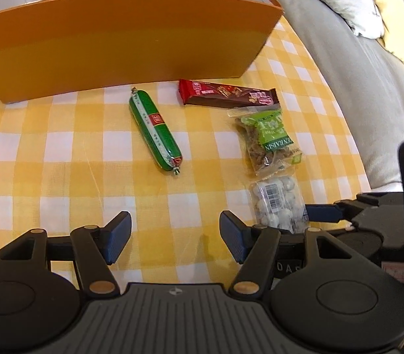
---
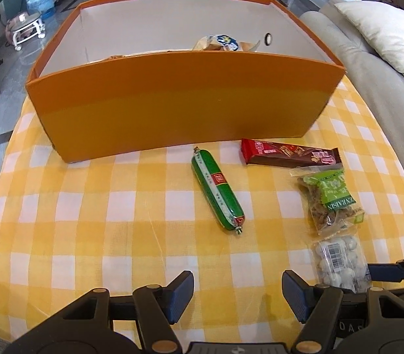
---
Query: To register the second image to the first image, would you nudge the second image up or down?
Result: up
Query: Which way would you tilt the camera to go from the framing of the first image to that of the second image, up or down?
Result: up
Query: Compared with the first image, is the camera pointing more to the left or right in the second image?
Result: left
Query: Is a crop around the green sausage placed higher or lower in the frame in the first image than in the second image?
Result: higher
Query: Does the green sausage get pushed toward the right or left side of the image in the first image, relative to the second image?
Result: left
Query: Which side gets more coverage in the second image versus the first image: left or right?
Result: left
